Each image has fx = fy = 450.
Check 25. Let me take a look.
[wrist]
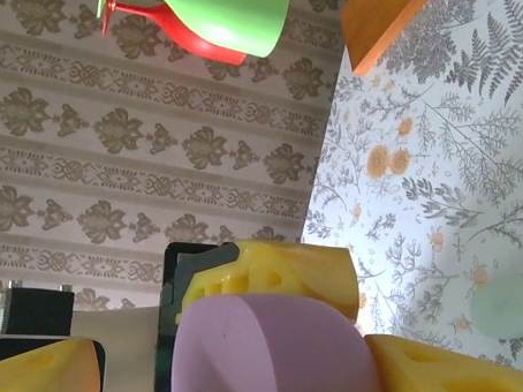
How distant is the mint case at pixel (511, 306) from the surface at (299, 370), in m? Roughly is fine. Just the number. 0.31
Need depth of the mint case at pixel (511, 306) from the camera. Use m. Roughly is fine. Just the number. 0.33
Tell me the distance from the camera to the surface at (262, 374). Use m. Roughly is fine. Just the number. 0.07
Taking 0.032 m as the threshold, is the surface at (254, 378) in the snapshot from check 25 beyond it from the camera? yes
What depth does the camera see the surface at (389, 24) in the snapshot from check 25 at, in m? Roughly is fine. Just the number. 0.54
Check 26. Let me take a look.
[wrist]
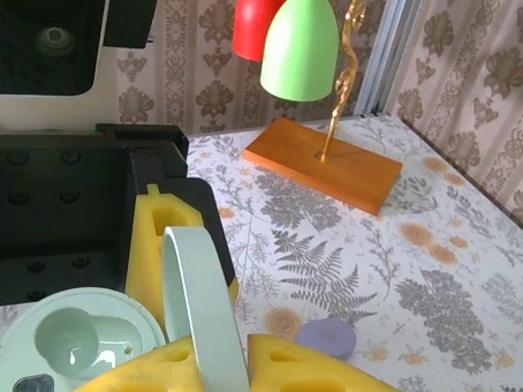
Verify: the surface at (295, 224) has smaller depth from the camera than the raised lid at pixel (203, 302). no
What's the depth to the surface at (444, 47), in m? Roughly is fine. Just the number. 0.75
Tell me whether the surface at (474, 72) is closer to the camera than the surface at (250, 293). no
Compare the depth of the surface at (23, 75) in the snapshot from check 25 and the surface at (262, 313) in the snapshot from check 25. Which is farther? surface at (23, 75) in the snapshot from check 25
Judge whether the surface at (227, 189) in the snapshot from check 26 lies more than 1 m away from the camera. no
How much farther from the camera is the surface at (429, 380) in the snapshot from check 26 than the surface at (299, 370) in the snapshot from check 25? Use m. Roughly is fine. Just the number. 0.38
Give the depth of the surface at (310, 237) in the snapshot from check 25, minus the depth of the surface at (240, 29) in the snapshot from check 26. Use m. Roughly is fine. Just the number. 0.10
